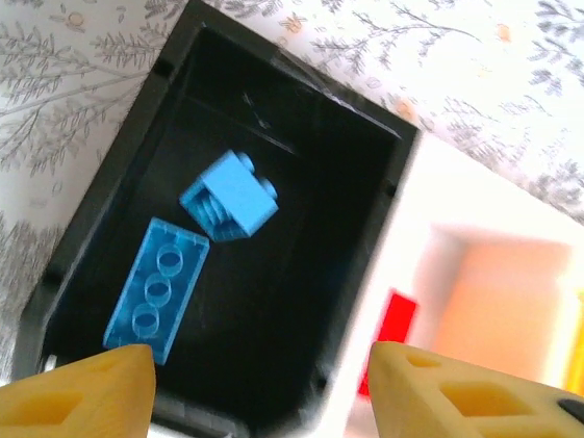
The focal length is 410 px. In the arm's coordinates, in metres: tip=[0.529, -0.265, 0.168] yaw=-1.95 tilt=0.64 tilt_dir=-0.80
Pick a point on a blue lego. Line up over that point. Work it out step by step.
Blue lego: pixel (231, 202)
Where the gripper would land: (187, 306)
Offset right in the picture ≈ 0.010 m
Offset up in the picture ≈ 0.049 m
Picture right, in the arm's axes = (cos(yaw), sin(yaw)) = (cos(-1.95), sin(-1.95)) = (-0.370, -0.929)
Picture up, in the arm's axes = (-sin(yaw), cos(yaw)) = (0.929, -0.370)
Move = offset right * picture right + offset up * picture up = 0.010 * (-0.370, -0.929) + 0.049 * (0.929, -0.370) = (0.042, -0.027) m
Goal = tip + move = (0.529, -0.265) + (0.042, -0.027) = (0.571, -0.292) m
Length of the move = sqrt(0.042^2 + (-0.027)^2) = 0.050 m
Lined up to begin with (within 0.02 m)? 0.050 >= 0.02, so no
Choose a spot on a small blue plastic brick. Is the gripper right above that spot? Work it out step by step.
Small blue plastic brick: pixel (169, 263)
Where the gripper would land: (187, 306)
Offset right in the picture ≈ -0.012 m
Offset up in the picture ≈ 0.023 m
Picture right, in the arm's axes = (cos(yaw), sin(yaw)) = (cos(-1.95), sin(-1.95)) = (-0.370, -0.929)
Picture up, in the arm's axes = (-sin(yaw), cos(yaw)) = (0.929, -0.370)
Move = offset right * picture right + offset up * picture up = -0.012 * (-0.370, -0.929) + 0.023 * (0.929, -0.370) = (0.026, 0.003) m
Goal = tip + move = (0.529, -0.265) + (0.026, 0.003) = (0.555, -0.262) m
Length of the move = sqrt(0.026^2 + 0.003^2) = 0.026 m
Lined up (within 0.02 m)? 0.026 >= 0.02, so no
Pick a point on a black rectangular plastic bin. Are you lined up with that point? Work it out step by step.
Black rectangular plastic bin: pixel (245, 374)
Where the gripper would land: (187, 306)
Offset right in the picture ≈ 0.033 m
Offset up in the picture ≈ -0.041 m
Picture right, in the arm's axes = (cos(yaw), sin(yaw)) = (cos(-1.95), sin(-1.95)) = (-0.370, -0.929)
Picture up, in the arm's axes = (-sin(yaw), cos(yaw)) = (0.929, -0.370)
Move = offset right * picture right + offset up * picture up = 0.033 * (-0.370, -0.929) + (-0.041) * (0.929, -0.370) = (-0.050, -0.015) m
Goal = tip + move = (0.529, -0.265) + (-0.050, -0.015) = (0.479, -0.280) m
Length of the move = sqrt((-0.050)^2 + (-0.015)^2) = 0.052 m
Lined up (within 0.02 m)? 0.052 >= 0.02, so no
